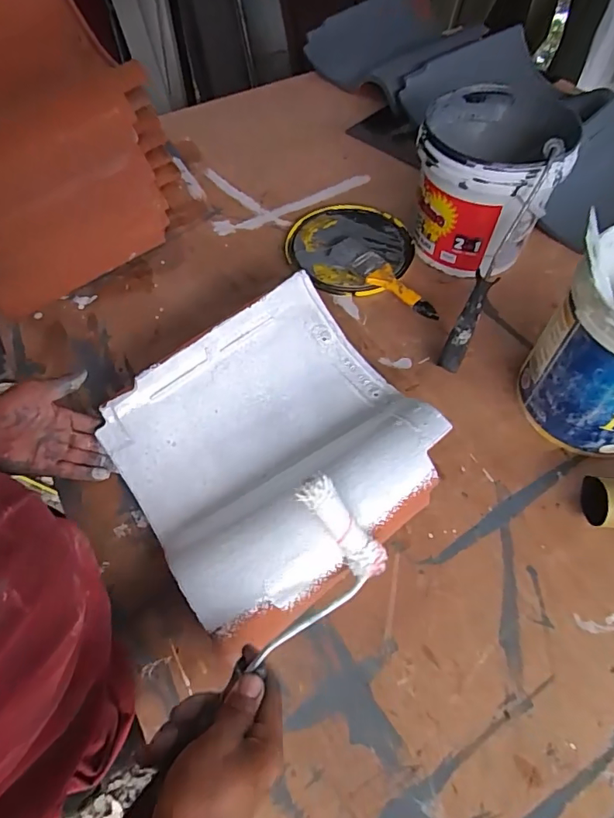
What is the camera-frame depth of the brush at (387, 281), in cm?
70.6
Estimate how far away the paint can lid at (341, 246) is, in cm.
75.6
